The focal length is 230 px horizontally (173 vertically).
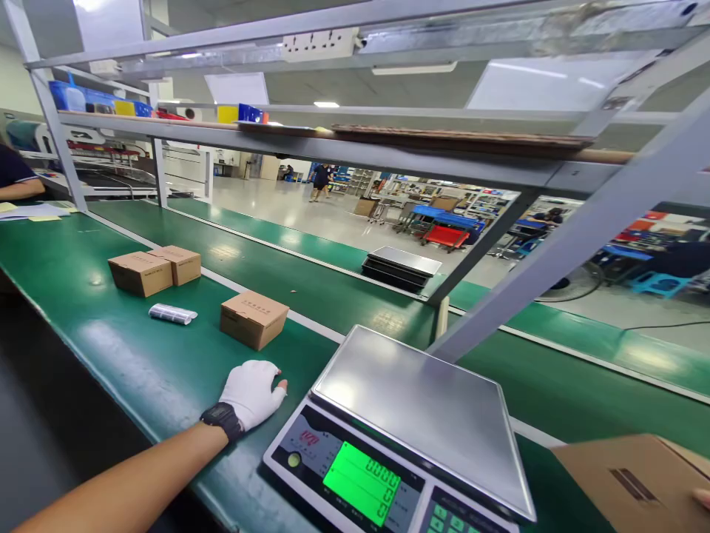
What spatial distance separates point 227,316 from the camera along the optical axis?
462 millimetres

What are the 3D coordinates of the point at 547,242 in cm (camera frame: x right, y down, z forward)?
(25.3, -4.4, 40.8)

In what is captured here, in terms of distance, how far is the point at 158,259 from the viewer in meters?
0.54

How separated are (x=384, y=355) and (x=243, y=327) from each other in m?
0.29

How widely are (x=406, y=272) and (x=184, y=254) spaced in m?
0.82

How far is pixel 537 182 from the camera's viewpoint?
0.39 metres

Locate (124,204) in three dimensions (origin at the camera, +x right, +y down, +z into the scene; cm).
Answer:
(-161.2, -60.1, 126.9)

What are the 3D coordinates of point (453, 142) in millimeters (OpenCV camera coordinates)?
(135, -237, 389)

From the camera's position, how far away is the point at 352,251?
6393 mm

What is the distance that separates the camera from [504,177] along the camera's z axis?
0.40m

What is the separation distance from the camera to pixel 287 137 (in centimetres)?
45.5

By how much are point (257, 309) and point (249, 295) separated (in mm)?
63

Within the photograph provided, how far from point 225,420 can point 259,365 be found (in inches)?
4.93

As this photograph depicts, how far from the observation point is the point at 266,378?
15.32 inches

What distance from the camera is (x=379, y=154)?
0.42 metres

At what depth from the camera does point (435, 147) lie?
398 mm

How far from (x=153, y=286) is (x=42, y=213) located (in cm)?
96.9
